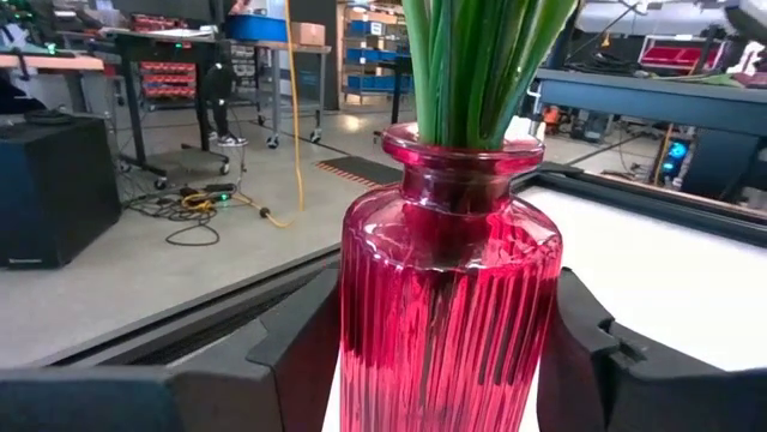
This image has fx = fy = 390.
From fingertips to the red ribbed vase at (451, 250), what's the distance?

Measured from the fingertips, the red ribbed vase at (451, 250) is 27 millimeters away.

